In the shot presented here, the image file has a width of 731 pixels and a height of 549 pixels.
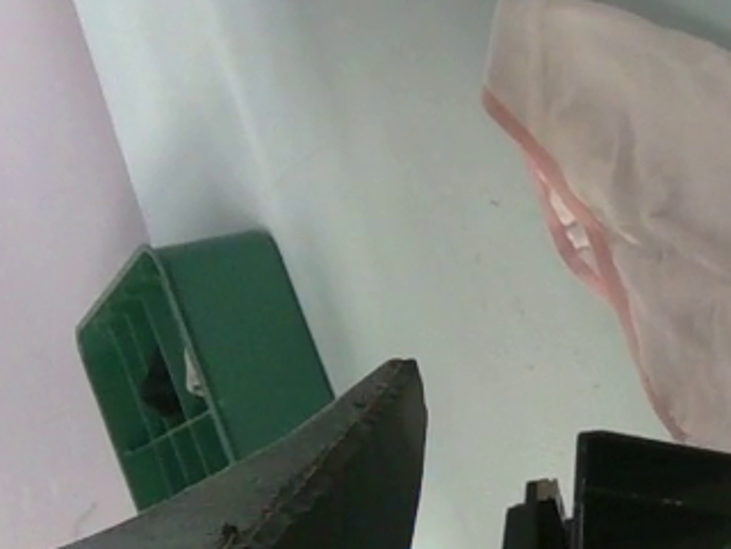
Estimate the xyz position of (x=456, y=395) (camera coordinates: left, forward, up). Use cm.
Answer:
(-5.4, 56.6, -6.9)

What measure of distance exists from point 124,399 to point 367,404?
845mm

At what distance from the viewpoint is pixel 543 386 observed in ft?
1.609

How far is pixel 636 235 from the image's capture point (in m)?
0.399

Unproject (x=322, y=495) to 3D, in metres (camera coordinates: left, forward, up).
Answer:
(0.003, 0.094, -0.020)

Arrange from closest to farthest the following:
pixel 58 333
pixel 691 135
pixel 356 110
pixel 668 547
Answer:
pixel 668 547, pixel 691 135, pixel 356 110, pixel 58 333

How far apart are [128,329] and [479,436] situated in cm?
38.6

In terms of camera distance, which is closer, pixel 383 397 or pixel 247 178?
pixel 383 397

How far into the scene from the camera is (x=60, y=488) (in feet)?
3.181

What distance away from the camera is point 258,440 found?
0.677 meters

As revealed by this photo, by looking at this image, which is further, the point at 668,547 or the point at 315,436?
the point at 668,547

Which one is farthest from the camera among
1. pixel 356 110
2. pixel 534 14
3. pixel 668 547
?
pixel 356 110

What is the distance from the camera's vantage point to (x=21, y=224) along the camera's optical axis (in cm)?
98.1

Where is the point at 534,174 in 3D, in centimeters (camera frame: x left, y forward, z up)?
(-7.8, 44.6, 4.6)

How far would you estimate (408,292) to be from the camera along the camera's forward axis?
0.583 metres

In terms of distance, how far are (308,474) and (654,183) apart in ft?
1.028

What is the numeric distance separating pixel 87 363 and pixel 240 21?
38.2cm

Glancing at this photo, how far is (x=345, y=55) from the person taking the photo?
570 mm

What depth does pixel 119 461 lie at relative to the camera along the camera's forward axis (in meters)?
0.932

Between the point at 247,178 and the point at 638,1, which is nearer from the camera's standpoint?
the point at 638,1

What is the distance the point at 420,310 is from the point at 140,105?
1.360 ft

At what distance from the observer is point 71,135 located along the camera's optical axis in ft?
3.311

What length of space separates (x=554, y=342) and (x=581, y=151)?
0.343 feet
